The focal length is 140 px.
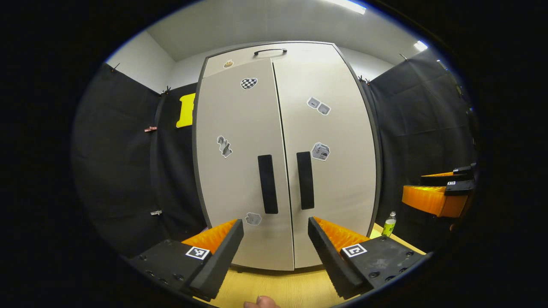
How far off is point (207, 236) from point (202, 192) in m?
0.306

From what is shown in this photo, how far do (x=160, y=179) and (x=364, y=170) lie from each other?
3.926 ft

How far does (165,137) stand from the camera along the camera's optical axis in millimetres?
802

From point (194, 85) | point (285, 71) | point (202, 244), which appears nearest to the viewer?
point (202, 244)

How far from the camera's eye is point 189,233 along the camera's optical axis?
785mm

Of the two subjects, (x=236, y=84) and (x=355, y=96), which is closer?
(x=355, y=96)

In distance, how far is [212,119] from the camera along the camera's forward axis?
354mm

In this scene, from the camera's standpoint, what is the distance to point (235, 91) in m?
0.348

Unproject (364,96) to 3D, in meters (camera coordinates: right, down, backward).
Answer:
(0.252, -0.186, -0.285)

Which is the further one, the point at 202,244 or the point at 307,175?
the point at 307,175

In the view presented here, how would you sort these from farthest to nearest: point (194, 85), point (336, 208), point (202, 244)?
point (194, 85), point (336, 208), point (202, 244)

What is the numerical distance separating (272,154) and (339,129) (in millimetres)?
178

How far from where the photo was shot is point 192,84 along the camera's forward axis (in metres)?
0.875

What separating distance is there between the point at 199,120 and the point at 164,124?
0.798 metres

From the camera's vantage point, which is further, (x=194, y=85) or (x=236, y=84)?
(x=194, y=85)

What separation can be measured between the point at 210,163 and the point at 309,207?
0.290m

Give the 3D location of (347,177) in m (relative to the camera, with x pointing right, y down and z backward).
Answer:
(0.176, 0.058, -0.289)

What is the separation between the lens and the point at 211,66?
1.242 ft

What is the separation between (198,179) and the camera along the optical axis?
362 mm

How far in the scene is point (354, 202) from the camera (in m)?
0.284

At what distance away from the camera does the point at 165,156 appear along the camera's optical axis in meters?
0.793

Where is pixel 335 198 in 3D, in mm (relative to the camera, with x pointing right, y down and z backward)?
(148, 117, -292)

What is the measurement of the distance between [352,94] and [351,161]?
210mm
